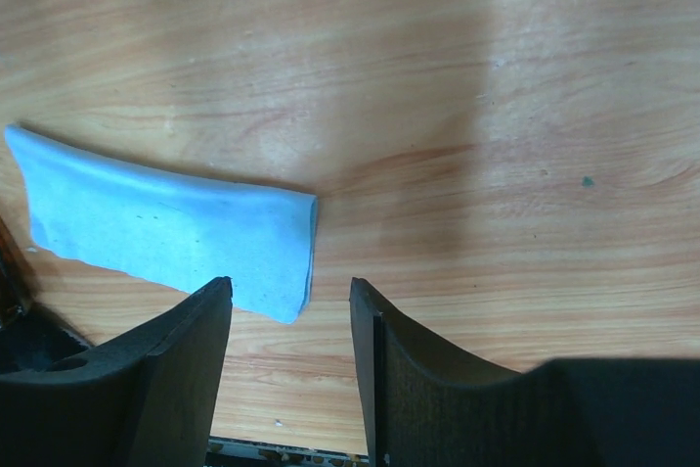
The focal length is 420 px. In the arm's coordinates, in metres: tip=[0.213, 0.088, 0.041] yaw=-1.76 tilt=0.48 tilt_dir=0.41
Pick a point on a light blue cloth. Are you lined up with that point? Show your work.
Light blue cloth: at (176, 229)
Spot straight below the gripper: (310, 252)
Offset right in the image ≈ -0.060 m
Offset up in the image ≈ 0.002 m
Image right, in the arm's axes = (cos(yaw), sin(yaw)) = (cos(-1.76), sin(-1.76)) = (-0.188, -0.982)
Image up, in the arm's axes = (-sin(yaw), cos(yaw)) = (0.982, -0.188)
Move = offset right * image right + offset up * image up = -0.060 * (-0.188, -0.982) + 0.002 * (0.982, -0.188) = (0.013, 0.059) m
Target = tip + move = (0.213, 0.088) + (0.013, 0.059) = (0.226, 0.147) m
Length of the move = sqrt(0.013^2 + 0.059^2) = 0.060 m
Lined up (within 0.02 m)? 0.060 >= 0.02, so no
